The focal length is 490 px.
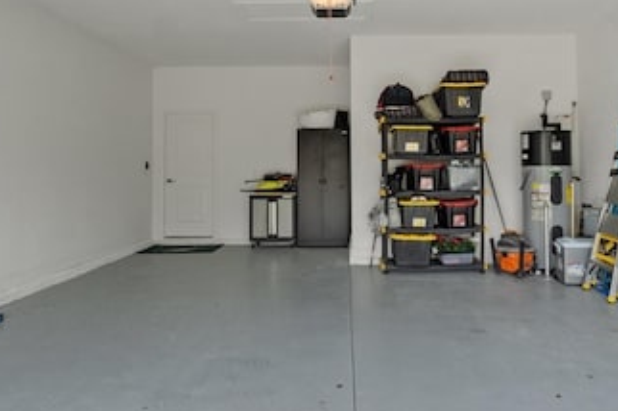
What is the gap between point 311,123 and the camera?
7.36m

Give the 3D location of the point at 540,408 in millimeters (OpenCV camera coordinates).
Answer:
(1148, 981, 2428)

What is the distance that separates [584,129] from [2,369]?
19.1ft

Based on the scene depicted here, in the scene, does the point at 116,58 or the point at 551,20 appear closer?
the point at 551,20

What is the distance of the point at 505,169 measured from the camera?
5765 mm

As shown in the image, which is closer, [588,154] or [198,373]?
[198,373]

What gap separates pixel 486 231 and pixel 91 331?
4208 millimetres

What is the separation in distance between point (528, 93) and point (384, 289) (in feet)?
9.85

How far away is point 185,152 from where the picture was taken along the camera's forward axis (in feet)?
26.3

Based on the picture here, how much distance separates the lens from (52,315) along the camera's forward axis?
4.33 m

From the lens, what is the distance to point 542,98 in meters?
5.64

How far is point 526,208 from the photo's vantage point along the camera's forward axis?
548 cm

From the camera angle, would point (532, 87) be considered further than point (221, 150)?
No

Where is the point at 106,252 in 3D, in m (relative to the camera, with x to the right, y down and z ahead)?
(-2.58, 0.56, 6.66)

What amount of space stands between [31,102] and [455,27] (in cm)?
458

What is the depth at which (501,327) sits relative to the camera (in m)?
3.67

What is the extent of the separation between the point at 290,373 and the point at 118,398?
91cm

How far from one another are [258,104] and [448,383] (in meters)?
5.88

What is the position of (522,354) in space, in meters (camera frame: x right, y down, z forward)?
(1.38, 0.93, 3.13)

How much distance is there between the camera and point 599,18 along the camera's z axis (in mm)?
4863

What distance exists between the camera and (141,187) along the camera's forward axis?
7657mm

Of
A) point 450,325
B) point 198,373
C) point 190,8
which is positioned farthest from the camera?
point 190,8

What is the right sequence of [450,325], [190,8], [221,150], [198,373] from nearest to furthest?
[198,373]
[450,325]
[190,8]
[221,150]
